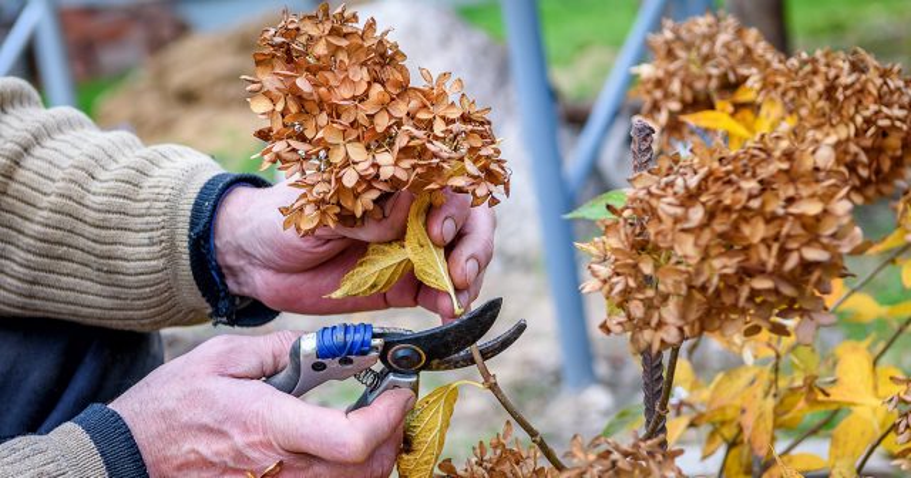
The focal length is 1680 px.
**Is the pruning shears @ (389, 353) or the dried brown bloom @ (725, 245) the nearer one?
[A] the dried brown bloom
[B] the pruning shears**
[A] the dried brown bloom

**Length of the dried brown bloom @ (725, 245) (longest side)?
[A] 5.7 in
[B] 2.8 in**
[A] 5.7 in

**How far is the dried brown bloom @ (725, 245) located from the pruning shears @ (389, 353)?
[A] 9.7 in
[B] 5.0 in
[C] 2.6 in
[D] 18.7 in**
[A] 9.7 in

